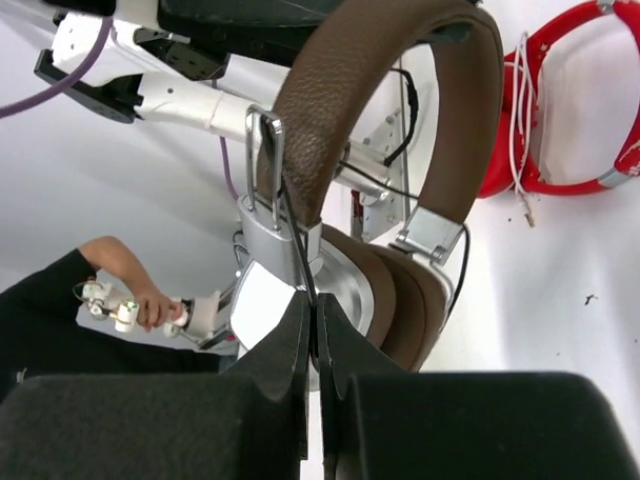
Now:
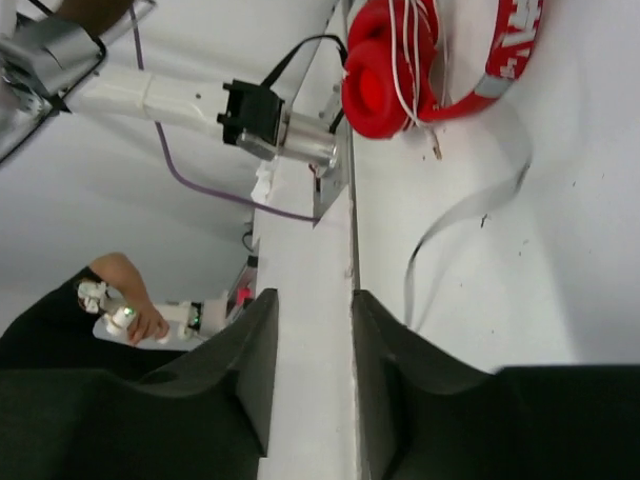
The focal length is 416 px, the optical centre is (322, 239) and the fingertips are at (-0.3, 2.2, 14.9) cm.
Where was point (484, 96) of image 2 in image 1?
[603, 185]
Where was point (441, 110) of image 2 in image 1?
[546, 184]
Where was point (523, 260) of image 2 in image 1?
[639, 348]
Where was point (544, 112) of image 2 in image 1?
out of view
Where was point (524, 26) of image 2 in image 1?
out of view
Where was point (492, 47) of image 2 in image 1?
[625, 148]
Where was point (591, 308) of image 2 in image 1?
out of view
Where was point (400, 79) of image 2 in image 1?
[514, 149]
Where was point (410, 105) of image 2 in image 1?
[517, 174]
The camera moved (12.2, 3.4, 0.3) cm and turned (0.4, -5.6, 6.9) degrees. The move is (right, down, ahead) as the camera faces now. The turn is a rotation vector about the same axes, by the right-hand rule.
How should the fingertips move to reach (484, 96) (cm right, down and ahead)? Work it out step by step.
In image 1: (603, 185)
Lens distortion: small
Corrected for the turn = (603, 185) rotated by (-0.4, 5.6, -6.9) degrees = (657, 146)
Shift in x = 657 - 484 = 173 px
Pixels from centre = 657 - 322 = 335 px
Depth = (focal length * move right - pixels from centre * move ahead) / shift = (416 * 12.2 - 335 * 0.3) / 173 = (5075.2 - 100.5) / 173 = 4974.7 / 173 = 28.8 cm
Right of the camera = (x - centre x) * depth / focal length = (484 - 322) * 28.8 / 416 = 11.2 cm
Down from the camera = (y - centre y) * depth / focal length = (96 - 239) * 28.8 / 416 = -9.9 cm
From the fingertips = (right, down, depth) - fingertips = (11.2, -9.9, 28.8) - (-0.3, 2.2, 14.9) = (11.5, -12.1, 13.9) cm
Would closing now pinch that exact spot? no
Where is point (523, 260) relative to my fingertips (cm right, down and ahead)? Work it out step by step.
In image 1: (639, 348)
Lens distortion: small
Corrected for the turn = (639, 348) rotated by (-0.4, 5.6, -6.9) degrees = (722, 316)
Shift in x = 722 - 523 = 199 px
Pixels from centre = 722 - 322 = 400 px
Depth = (focal length * move right - pixels from centre * move ahead) / shift = (416 * 12.2 - 400 * 0.3) / 199 = (5075.2 - 120) / 199 = 4955.2 / 199 = 24.9 cm
Right of the camera ~ 12.2 cm
Down from the camera ~ 1.2 cm
From the fingertips = (right, down, depth) - fingertips = (12.2, 1.2, 24.9) - (-0.3, 2.2, 14.9) = (12.5, -1.0, 10.0) cm
Would closing now pinch that exact spot? no
